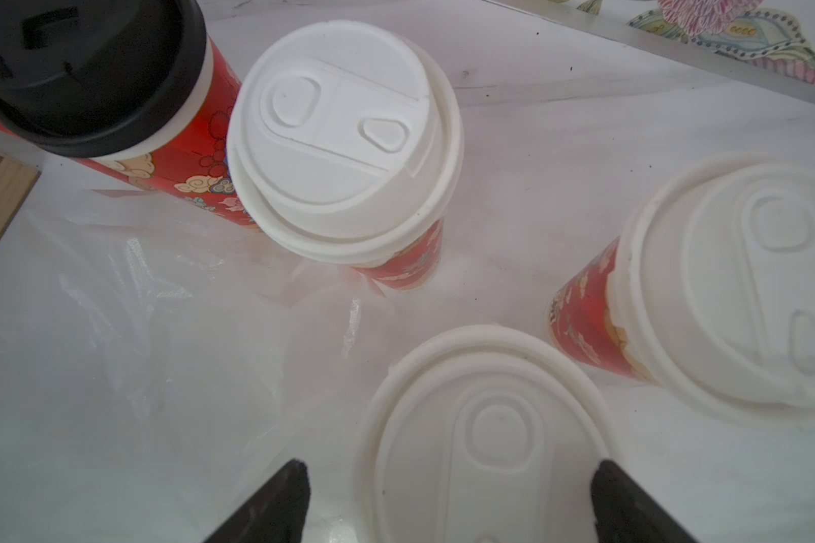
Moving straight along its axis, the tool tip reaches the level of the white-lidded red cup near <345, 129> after 2.5 inches.
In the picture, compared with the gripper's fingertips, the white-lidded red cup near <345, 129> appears higher.
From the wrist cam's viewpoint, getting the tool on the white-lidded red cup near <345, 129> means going up.
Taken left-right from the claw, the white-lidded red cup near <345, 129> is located 1.4 inches left.
